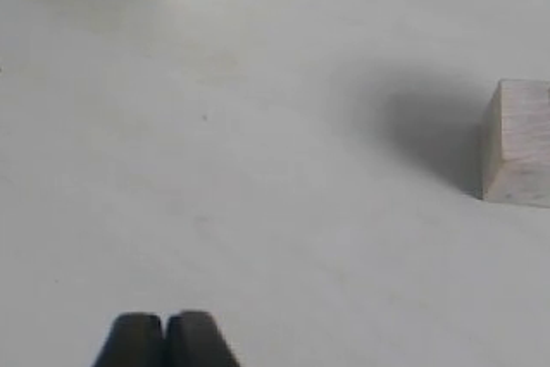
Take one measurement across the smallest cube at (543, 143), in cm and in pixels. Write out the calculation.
Physical span ~ 5.2 cm
Edge pixels: (540, 205), (547, 83)
Span in the image = sqrt((547 - 540)**2 + (205 - 83)**2) = 122 px
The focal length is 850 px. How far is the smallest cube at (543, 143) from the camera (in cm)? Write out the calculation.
Distance = focal length * physical span / span in the image = 850 * 5.2 / 122 = 36.2 cm
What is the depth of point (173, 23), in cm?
44.0
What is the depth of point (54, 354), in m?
0.368
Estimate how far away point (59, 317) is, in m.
0.375
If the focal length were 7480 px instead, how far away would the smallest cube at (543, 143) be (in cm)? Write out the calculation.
Distance = focal length * physical span / span in the image = 7480 * 5.2 / 122 = 318.8 cm
